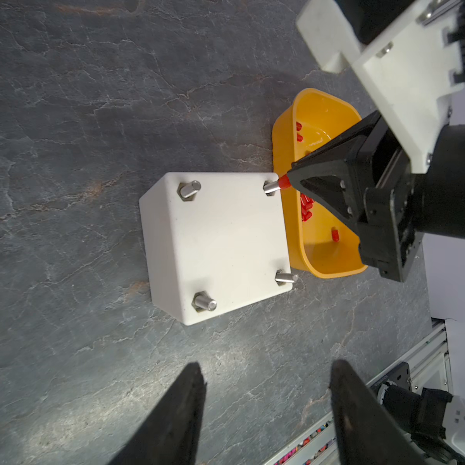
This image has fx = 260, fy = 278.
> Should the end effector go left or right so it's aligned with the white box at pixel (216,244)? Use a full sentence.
Relative to my fingers, the white box at pixel (216,244) is on my left.
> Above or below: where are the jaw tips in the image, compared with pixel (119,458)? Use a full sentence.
In the image, the jaw tips are above pixel (119,458).
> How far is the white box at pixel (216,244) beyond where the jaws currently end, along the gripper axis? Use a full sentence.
In the pointing direction, the distance still to close between the jaws and the white box at pixel (216,244) is 4.7 in.
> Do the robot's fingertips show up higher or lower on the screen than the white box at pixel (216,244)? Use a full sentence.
The robot's fingertips are lower in the camera image.
